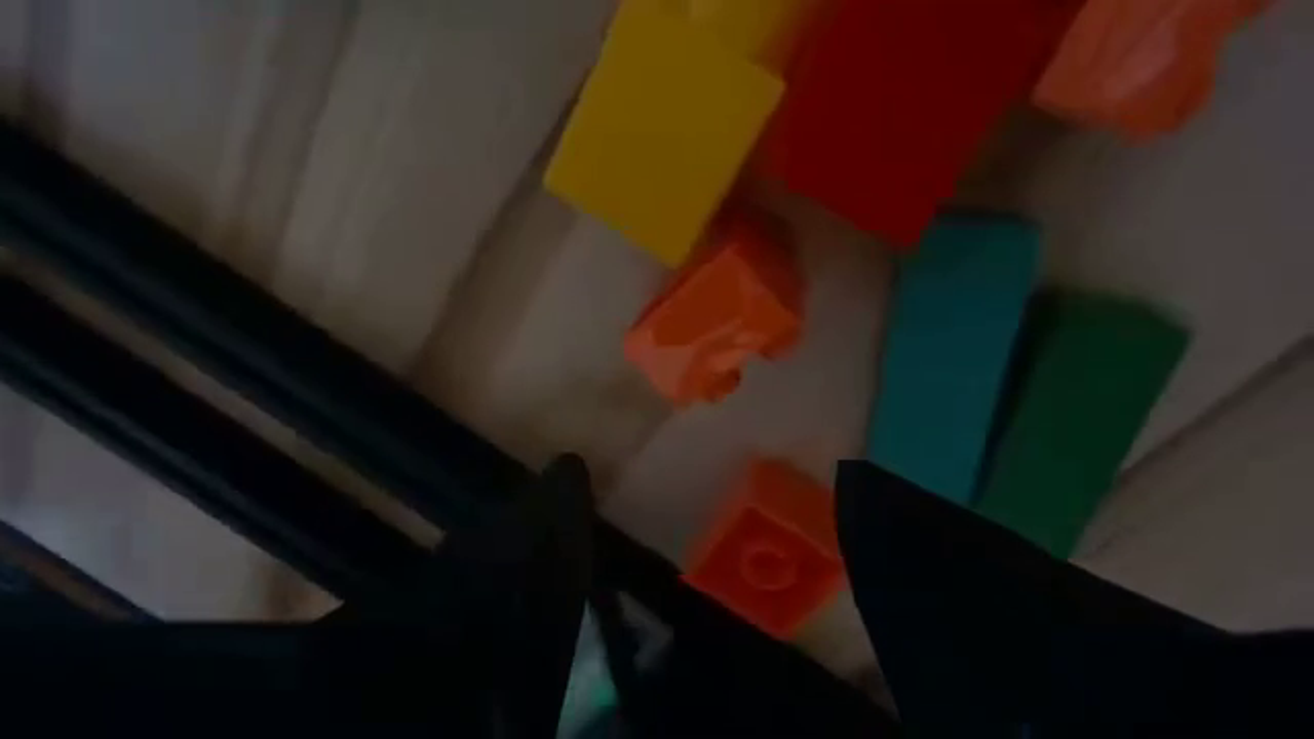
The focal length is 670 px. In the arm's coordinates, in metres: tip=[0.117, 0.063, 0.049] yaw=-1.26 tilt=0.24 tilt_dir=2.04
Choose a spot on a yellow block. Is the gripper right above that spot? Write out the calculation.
Yellow block: pixel (678, 99)
Spot straight below the gripper: (763, 360)
Gap right in the image ≈ -0.015 m
Gap up in the image ≈ 0.059 m
Image right, in the arm's axes = (cos(yaw), sin(yaw)) = (cos(-1.26), sin(-1.26)) = (0.306, -0.952)
Image up, in the arm's axes = (-sin(yaw), cos(yaw)) = (0.952, 0.306)
Move = gap right × image right + gap up × image up = -0.015 × (0.306, -0.952) + 0.059 × (0.952, 0.306) = (0.052, 0.032) m
Goal = tip + move = (0.117, 0.063) + (0.052, 0.032) = (0.169, 0.095) m
Distance to move = √(0.052² + 0.032²) = 0.061 m
Lined up (within 0.02 m)? 0.061 ≥ 0.02, so no
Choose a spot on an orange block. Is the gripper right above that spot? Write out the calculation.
Orange block: pixel (768, 565)
Spot straight below the gripper: (763, 360)
Gap right in the image ≈ 0.006 m
Gap up in the image ≈ -0.047 m
Image right, in the arm's axes = (cos(yaw), sin(yaw)) = (cos(-1.26), sin(-1.26)) = (0.306, -0.952)
Image up, in the arm's axes = (-sin(yaw), cos(yaw)) = (0.952, 0.306)
Move = gap right × image right + gap up × image up = 0.006 × (0.306, -0.952) + (-0.047) × (0.952, 0.306) = (-0.043, -0.020) m
Goal = tip + move = (0.117, 0.063) + (-0.043, -0.020) = (0.074, 0.043) m
Distance to move = √((-0.043)² + (-0.020)²) = 0.047 m
Lined up (within 0.02 m)? 0.047 ≥ 0.02, so no
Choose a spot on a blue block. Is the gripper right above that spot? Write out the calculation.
Blue block: pixel (965, 284)
Spot straight below the gripper: (763, 360)
Gap right in the image ≈ 0.041 m
Gap up in the image ≈ 0.026 m
Image right, in the arm's axes = (cos(yaw), sin(yaw)) = (cos(-1.26), sin(-1.26)) = (0.306, -0.952)
Image up, in the arm's axes = (-sin(yaw), cos(yaw)) = (0.952, 0.306)
Move = gap right × image right + gap up × image up = 0.041 × (0.306, -0.952) + 0.026 × (0.952, 0.306) = (0.037, -0.031) m
Goal = tip + move = (0.117, 0.063) + (0.037, -0.031) = (0.154, 0.032) m
Distance to move = √(0.037² + (-0.031)²) = 0.048 m
Lined up (within 0.02 m)? 0.048 ≥ 0.02, so no
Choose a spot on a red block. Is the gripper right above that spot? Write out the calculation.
Red block: pixel (910, 74)
Spot straight below the gripper: (763, 360)
Gap right in the image ≈ 0.023 m
Gap up in the image ≈ 0.063 m
Image right, in the arm's axes = (cos(yaw), sin(yaw)) = (cos(-1.26), sin(-1.26)) = (0.306, -0.952)
Image up, in the arm's axes = (-sin(yaw), cos(yaw)) = (0.952, 0.306)
Move = gap right × image right + gap up × image up = 0.023 × (0.306, -0.952) + 0.063 × (0.952, 0.306) = (0.067, -0.003) m
Goal = tip + move = (0.117, 0.063) + (0.067, -0.003) = (0.184, 0.060) m
Distance to move = √(0.067² + (-0.003)²) = 0.067 m
Lined up (within 0.02 m)? 0.067 ≥ 0.02, so no
